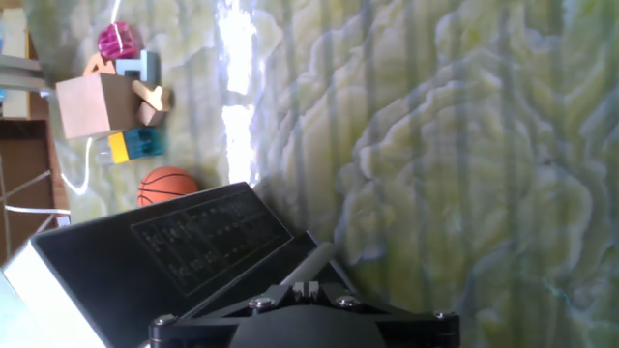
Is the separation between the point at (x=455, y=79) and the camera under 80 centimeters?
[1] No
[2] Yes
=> 2
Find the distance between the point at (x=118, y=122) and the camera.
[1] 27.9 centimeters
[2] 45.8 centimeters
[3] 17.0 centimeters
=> 2
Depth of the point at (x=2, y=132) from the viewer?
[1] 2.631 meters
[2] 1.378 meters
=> 2
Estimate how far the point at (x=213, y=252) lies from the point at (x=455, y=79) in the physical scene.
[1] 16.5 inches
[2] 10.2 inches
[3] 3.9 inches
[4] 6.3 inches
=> 2
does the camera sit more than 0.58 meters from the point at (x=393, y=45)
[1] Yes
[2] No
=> 2
